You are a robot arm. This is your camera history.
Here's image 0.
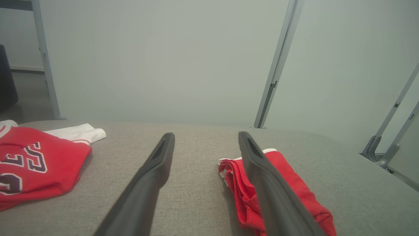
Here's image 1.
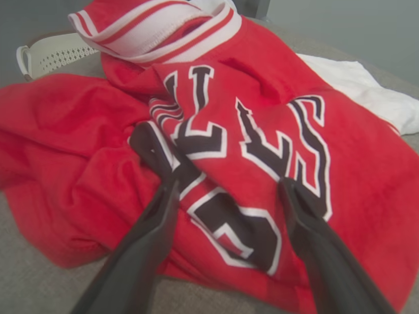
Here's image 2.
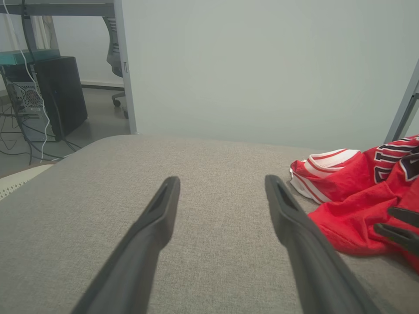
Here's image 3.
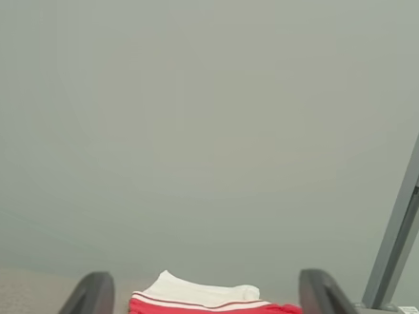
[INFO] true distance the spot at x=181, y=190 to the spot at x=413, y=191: 43.4 centimetres
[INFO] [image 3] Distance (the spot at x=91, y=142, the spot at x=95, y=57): 12.9 centimetres
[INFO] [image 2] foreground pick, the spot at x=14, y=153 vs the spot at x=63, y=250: the spot at x=63, y=250
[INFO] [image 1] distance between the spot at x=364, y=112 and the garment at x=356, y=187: 5.0 centimetres
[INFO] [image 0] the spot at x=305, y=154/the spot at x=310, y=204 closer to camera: the spot at x=310, y=204
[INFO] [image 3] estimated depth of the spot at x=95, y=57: 75.8 centimetres
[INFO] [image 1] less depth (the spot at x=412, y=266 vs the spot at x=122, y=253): the spot at x=122, y=253
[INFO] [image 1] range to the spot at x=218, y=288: 10.5 centimetres
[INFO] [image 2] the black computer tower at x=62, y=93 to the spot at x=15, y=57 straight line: 44.7 centimetres
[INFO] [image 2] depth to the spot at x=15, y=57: 100.6 centimetres
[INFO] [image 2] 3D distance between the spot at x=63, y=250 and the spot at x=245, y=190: 23.7 centimetres
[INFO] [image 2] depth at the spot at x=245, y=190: 32.2 centimetres
